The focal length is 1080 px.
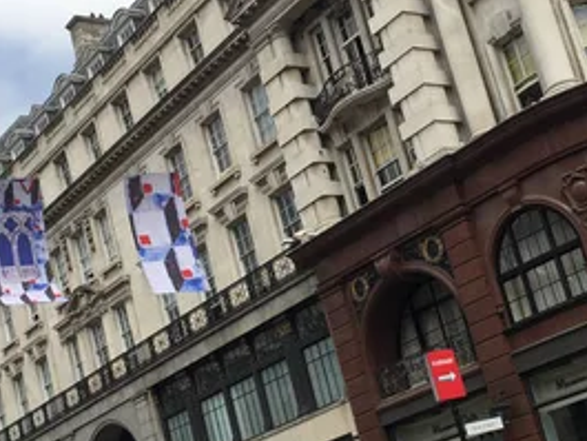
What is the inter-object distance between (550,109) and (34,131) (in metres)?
30.2

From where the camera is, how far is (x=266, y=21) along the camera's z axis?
32709mm

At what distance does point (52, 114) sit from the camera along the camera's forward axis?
152 feet

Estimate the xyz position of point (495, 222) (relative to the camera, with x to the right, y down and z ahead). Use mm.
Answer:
(4899, 53, 26097)

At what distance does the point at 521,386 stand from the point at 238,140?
554 inches

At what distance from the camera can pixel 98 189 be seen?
139ft

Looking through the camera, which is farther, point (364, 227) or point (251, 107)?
point (251, 107)

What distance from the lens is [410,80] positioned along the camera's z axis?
27.9 metres

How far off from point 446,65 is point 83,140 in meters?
19.7

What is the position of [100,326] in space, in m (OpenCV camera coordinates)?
(-7.50, 4.16, 42.33)

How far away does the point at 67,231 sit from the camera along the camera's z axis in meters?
44.5

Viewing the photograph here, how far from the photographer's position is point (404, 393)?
2858 cm

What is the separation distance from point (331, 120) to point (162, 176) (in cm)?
552

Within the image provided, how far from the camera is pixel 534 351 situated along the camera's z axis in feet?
81.9

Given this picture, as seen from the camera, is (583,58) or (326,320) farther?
(326,320)

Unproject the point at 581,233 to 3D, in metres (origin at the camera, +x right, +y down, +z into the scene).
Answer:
(6.51, 0.29, 24.15)

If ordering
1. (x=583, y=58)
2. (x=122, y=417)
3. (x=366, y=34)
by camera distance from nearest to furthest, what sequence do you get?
(x=583, y=58) → (x=366, y=34) → (x=122, y=417)

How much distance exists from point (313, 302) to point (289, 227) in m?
3.00

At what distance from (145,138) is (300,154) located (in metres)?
9.87

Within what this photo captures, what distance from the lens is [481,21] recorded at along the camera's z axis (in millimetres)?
27812

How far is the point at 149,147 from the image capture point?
3983 centimetres

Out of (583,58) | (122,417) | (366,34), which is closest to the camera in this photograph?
(583,58)
